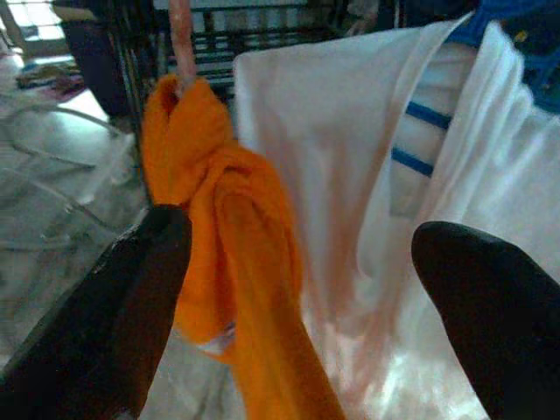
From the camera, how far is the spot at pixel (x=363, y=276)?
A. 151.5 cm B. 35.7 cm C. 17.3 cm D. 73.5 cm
B
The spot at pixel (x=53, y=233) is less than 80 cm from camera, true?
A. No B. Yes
A
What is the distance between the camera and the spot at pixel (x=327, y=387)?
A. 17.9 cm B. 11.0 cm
B
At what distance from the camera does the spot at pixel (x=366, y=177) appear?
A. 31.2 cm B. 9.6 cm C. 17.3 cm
A
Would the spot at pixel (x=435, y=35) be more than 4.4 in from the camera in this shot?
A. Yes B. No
A
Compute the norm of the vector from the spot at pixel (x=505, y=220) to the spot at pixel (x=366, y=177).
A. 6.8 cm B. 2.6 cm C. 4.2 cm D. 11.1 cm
D
